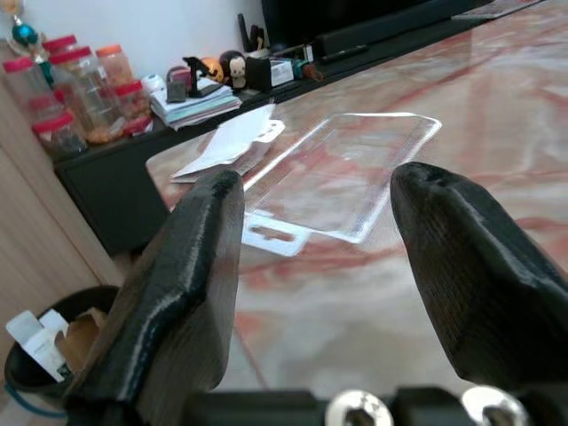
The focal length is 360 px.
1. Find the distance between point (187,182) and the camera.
34.9 cm.
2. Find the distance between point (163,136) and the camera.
106.7 cm.
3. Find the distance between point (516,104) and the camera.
34.4 cm.
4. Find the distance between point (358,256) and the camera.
21.6 cm.
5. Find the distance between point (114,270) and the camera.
112.9 cm.
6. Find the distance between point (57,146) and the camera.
99.7 cm.
